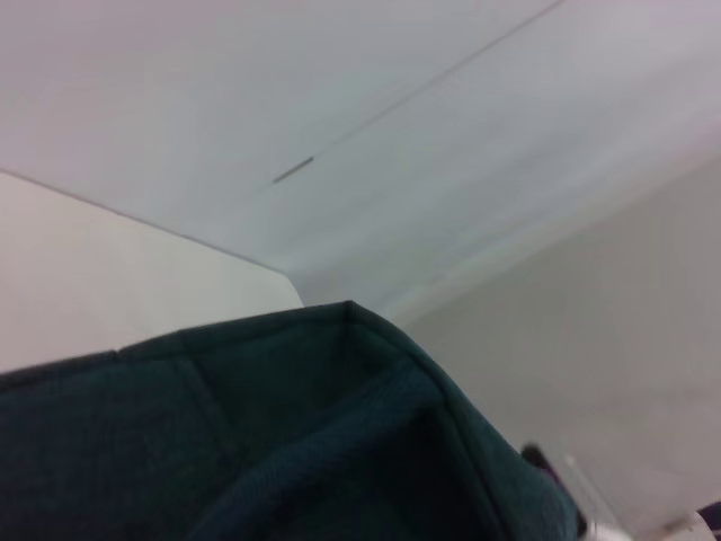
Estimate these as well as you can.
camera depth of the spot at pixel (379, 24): 49 cm
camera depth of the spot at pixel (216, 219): 65 cm
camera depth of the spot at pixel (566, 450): 164 cm
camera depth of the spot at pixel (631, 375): 161 cm
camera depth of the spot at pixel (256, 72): 47 cm
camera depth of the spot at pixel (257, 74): 48 cm
